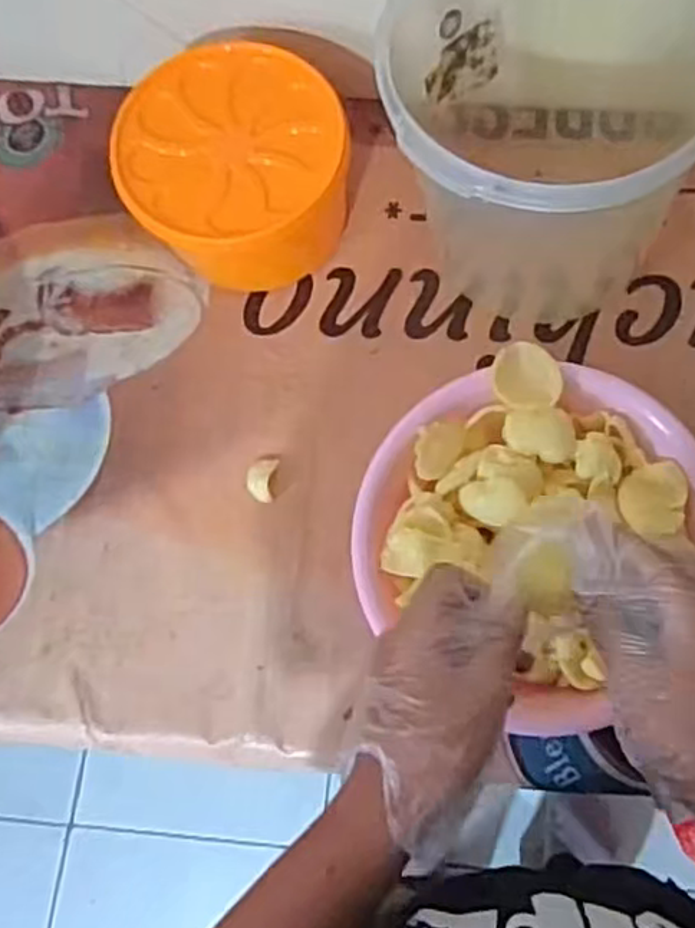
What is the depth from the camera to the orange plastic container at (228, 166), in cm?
80.3
